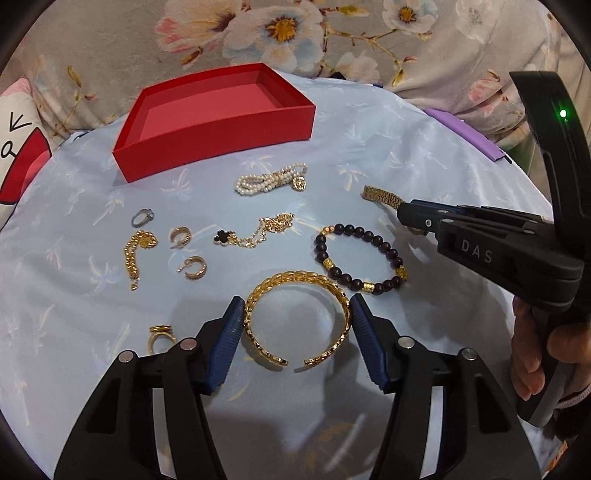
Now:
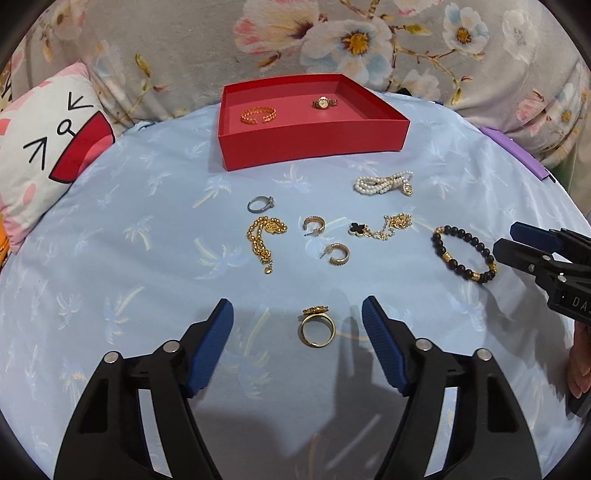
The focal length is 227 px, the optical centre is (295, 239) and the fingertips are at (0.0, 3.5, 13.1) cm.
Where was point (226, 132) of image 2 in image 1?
[124, 144]
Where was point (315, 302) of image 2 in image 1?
[166, 318]
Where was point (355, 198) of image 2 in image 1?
[234, 200]
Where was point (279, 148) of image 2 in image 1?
[175, 152]
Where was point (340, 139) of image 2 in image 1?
[238, 135]
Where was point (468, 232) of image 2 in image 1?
[368, 230]
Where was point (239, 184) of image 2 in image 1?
[131, 197]
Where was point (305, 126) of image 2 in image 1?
[200, 126]
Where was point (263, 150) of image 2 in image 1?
[160, 157]
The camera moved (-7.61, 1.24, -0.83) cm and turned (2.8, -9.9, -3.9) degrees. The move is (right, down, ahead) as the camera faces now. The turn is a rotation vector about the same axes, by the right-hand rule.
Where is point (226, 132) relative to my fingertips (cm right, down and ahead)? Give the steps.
Match in image 1: (124, 144)
Lens distortion: too large to triangulate
Depth ≈ 28.5 cm
Right of the camera ≈ -9.7 cm
Down from the camera ≈ -15.1 cm
From the fingertips = (right, down, depth) − fingertips = (-9.7, -15.1, 28.5) − (0.0, 3.5, 13.1) = (-9.7, -18.6, 15.4) cm
Would the fingertips close on that exact spot? no
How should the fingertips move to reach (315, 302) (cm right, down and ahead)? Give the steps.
Match in image 1: (166, 318)
Lens distortion: too large to triangulate
Depth ≈ 13.9 cm
Right of the camera = (x − centre x) × depth ÷ focal length = (315 − 295) × 13.9 ÷ 227 = 1.2 cm
Down from the camera = (y − centre y) × depth ÷ focal length = (302 − 239) × 13.9 ÷ 227 = 3.9 cm
From the fingertips = (right, down, depth) − fingertips = (1.2, 3.9, 13.9) − (0.0, 3.5, 13.1) = (1.2, 0.4, 0.8) cm
Would the fingertips close on that exact spot? maybe
